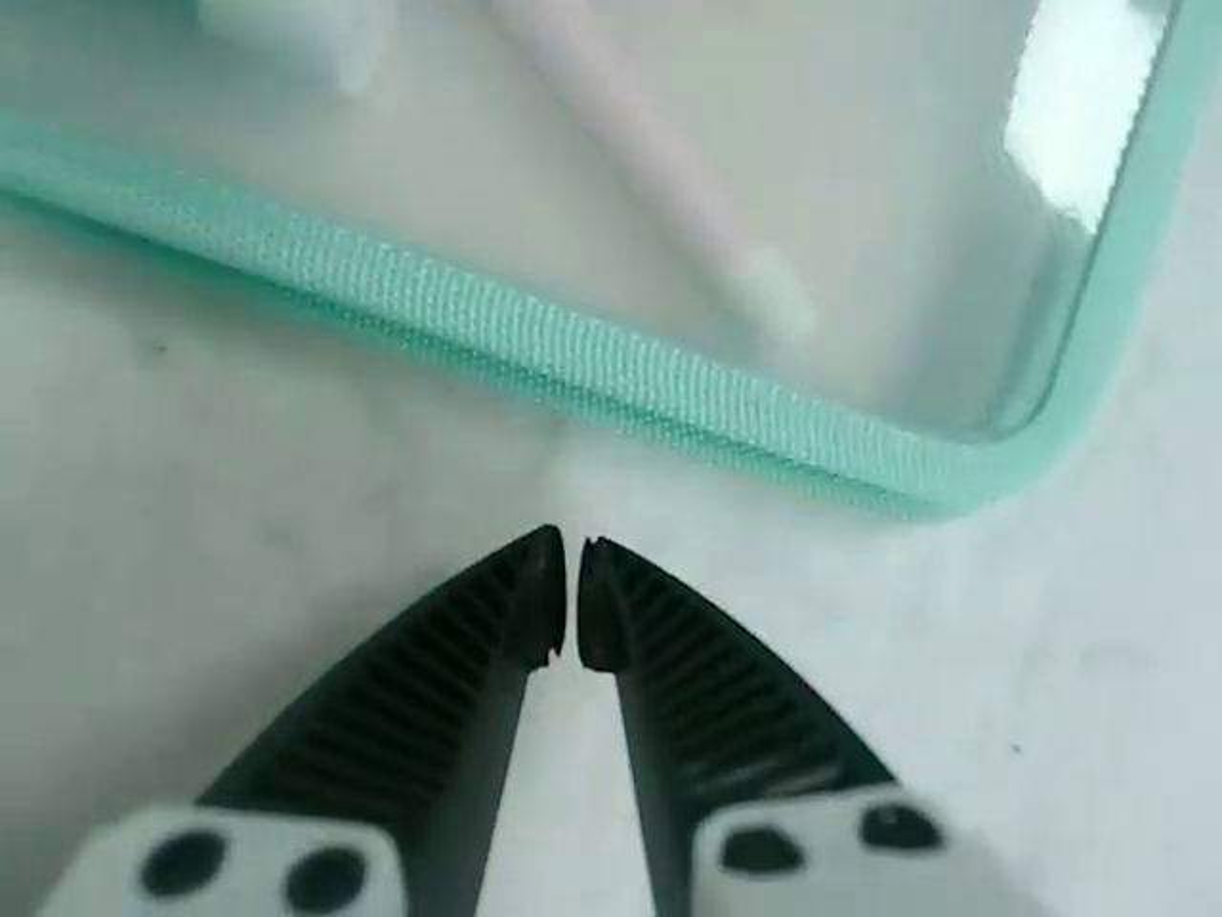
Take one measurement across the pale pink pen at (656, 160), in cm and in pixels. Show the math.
Physical size ≈ 1.3 cm
Edge pixels: (633, 180), (684, 138)
Size in pixels = sqrt((684 - 633)^2 + (180 - 138)^2) = 66 px
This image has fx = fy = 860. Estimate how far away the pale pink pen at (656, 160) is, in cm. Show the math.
Depth = focal length * physical size / size in pixels = 860 * 1.3 / 66 = 16.9 cm
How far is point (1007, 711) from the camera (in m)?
0.17
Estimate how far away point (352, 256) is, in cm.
14.1
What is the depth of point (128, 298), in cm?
14.9
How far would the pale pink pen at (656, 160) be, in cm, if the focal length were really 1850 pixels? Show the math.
Depth = focal length * physical size / size in pixels = 1850 * 1.3 / 66 = 36.4 cm
